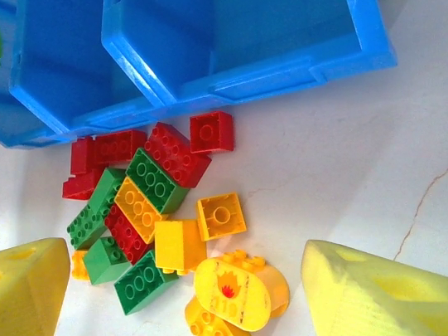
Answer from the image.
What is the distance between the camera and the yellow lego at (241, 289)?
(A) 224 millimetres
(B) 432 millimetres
(A) 224 millimetres
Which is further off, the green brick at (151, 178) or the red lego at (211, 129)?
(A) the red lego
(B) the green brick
(B) the green brick
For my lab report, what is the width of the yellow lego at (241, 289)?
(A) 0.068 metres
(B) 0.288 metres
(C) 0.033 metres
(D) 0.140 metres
(A) 0.068 metres
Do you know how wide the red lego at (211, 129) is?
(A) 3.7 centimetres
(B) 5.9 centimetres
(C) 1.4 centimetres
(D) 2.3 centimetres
(A) 3.7 centimetres
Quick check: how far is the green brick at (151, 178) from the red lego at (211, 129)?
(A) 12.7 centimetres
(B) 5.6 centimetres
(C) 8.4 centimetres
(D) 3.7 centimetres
(C) 8.4 centimetres
